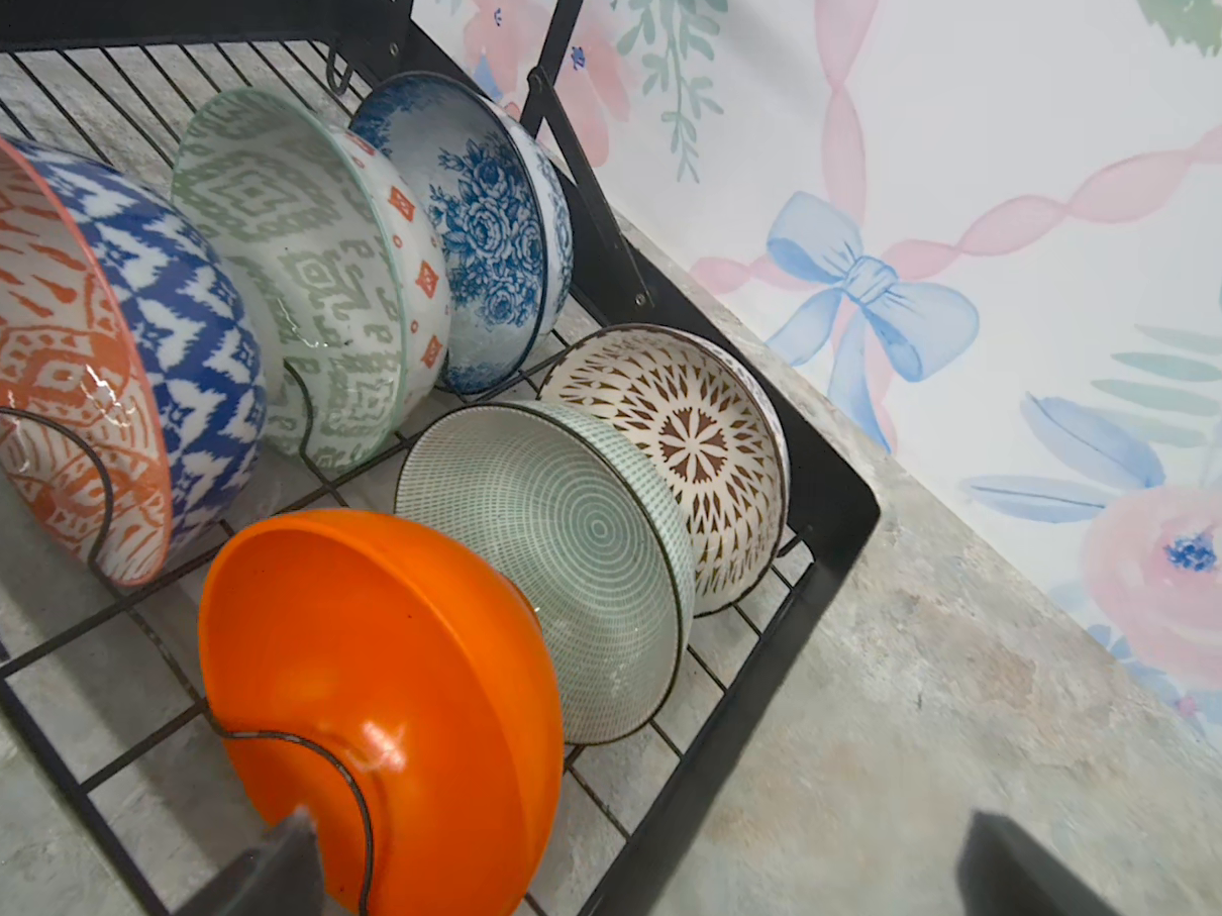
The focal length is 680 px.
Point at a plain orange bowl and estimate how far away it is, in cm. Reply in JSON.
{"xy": [369, 644], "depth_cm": 17.8}
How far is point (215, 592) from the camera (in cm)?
18.0
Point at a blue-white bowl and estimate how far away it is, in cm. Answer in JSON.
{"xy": [477, 169], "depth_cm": 31.1}
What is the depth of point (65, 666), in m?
0.21
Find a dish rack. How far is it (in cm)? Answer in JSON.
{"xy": [66, 33], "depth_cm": 30.1}
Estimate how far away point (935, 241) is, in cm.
40.8
